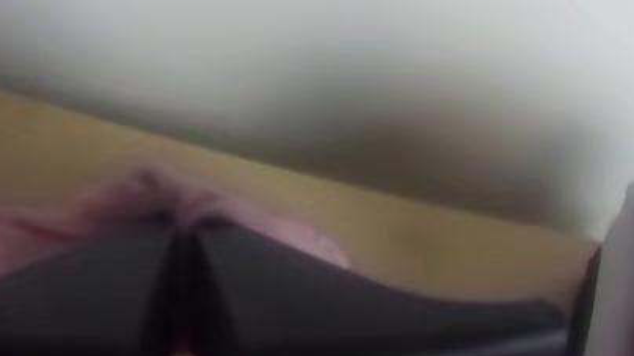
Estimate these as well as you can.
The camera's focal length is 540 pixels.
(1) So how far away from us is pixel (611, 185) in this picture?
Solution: 51.7 centimeters.
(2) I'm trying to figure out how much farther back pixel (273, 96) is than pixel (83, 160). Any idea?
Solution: 14.6 centimeters.
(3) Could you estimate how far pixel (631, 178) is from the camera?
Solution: 50.8 centimeters.
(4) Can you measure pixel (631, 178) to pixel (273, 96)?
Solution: 39.1 centimeters.
